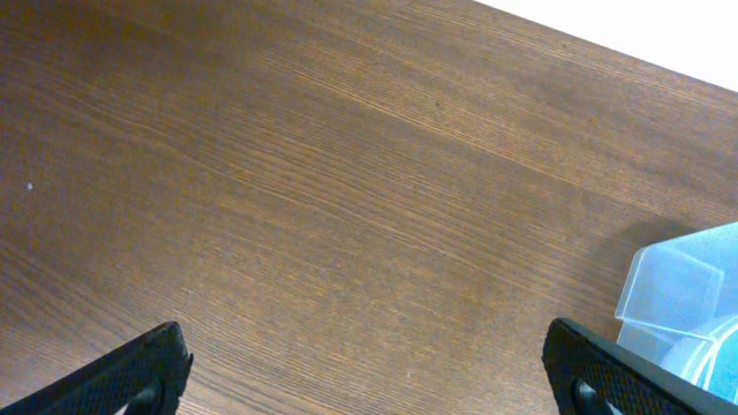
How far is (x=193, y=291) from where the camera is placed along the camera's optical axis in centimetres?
29.9

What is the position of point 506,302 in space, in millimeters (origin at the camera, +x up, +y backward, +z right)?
(-77, -305, 111)

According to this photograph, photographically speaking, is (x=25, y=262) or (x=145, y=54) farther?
(x=145, y=54)

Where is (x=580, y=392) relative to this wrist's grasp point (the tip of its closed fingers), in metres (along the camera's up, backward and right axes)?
(-0.007, 0.013, 0.048)

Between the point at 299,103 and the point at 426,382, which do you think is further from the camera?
the point at 299,103

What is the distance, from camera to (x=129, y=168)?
31.8 cm

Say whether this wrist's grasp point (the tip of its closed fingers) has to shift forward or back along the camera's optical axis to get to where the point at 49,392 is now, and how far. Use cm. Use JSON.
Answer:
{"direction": "back", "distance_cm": 3.5}

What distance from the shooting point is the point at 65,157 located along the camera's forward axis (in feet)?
1.046

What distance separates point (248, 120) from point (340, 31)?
0.396 ft

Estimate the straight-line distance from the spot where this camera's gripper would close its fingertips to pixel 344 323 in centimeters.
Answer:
21.2

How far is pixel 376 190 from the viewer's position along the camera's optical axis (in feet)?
1.052

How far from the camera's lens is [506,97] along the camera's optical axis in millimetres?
342

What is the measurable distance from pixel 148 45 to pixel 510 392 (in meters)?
0.434

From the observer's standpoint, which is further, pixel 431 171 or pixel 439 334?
pixel 431 171

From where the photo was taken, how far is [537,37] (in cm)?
35.5

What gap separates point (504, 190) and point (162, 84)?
1.047 ft

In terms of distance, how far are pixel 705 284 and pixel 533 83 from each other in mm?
224

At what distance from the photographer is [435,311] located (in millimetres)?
302

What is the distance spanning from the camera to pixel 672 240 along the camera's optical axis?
0.316 m

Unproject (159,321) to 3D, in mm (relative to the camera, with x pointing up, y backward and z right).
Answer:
(-89, -294, -168)

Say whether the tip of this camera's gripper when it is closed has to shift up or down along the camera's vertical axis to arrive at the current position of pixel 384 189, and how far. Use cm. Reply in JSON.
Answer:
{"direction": "up", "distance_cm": 5.0}

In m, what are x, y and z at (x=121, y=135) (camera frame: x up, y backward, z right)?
(0.064, -0.324, -0.218)

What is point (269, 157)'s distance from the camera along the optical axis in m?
0.324

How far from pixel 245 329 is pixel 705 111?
1.487ft

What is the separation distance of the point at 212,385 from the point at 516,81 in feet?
1.200
